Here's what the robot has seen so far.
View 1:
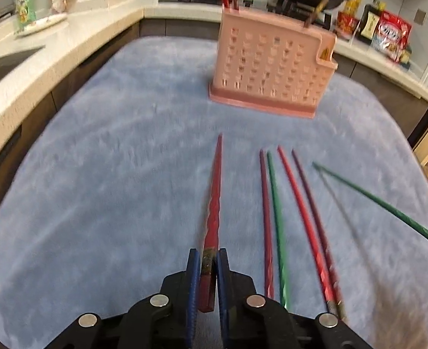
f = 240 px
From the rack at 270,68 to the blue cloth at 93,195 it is 28.4 cm.
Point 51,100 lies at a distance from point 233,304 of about 44.7 cm.
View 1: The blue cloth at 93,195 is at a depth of 22.2 cm.
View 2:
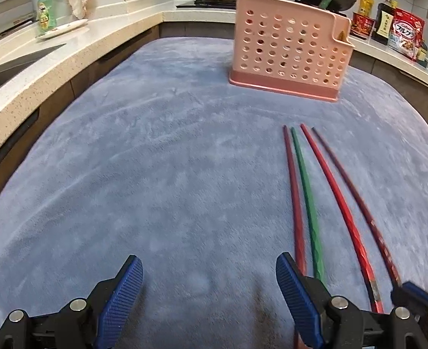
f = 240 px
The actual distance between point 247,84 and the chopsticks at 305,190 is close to 20.7 cm.
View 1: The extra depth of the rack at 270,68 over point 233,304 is 23.7 cm.
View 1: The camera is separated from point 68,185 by 22.4 cm.
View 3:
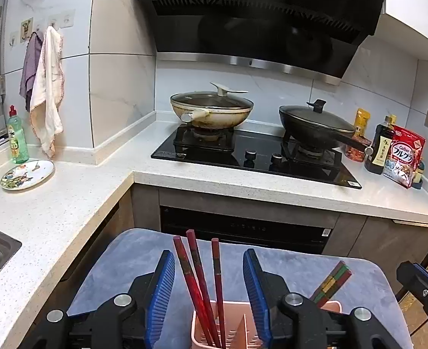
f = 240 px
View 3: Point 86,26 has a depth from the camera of 50.7 cm.
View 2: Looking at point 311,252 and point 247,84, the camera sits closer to point 311,252.
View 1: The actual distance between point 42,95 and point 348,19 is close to 131.9 cm.
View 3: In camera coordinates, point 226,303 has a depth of 23.9 cm.
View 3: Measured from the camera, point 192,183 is 68.1 cm away.
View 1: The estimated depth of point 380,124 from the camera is 43.0 cm.
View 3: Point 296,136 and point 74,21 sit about 85.6 cm from each other.
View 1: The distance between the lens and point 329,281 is 19.8 cm.
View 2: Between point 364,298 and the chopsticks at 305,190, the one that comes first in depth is point 364,298.
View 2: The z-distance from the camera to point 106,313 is 6.6 cm.
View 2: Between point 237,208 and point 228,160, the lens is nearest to point 237,208.
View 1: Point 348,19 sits 86.8 cm from the camera.
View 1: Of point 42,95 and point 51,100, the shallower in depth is point 42,95.
